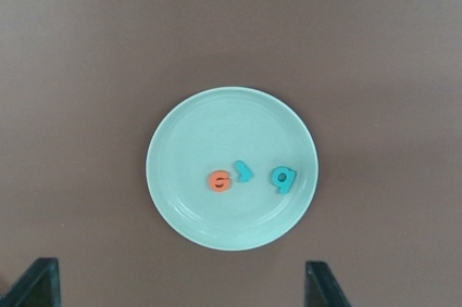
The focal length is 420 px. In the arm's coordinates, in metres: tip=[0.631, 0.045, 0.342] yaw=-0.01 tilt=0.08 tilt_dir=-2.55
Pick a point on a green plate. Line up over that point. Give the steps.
Green plate: at (224, 126)
Spot straight below the gripper: (220, 122)
Error right in the image ≈ 0.004 m
Error up in the image ≈ -0.005 m
Image right, in the arm's axes = (cos(yaw), sin(yaw)) = (cos(-0.01), sin(-0.01)) = (1.000, -0.010)
Image up, in the arm's axes = (-sin(yaw), cos(yaw)) = (0.010, 1.000)
Move = error right × image right + error up × image up = 0.004 × (1.000, -0.010) + (-0.005) × (0.010, 1.000) = (0.004, -0.005) m
Target = tip + move = (0.631, 0.045) + (0.004, -0.005) = (0.635, 0.040) m
Distance to move = √(0.004² + (-0.005)²) = 0.006 m
Lined up before moving (within 0.02 m)? 0.006 < 0.02, so yes
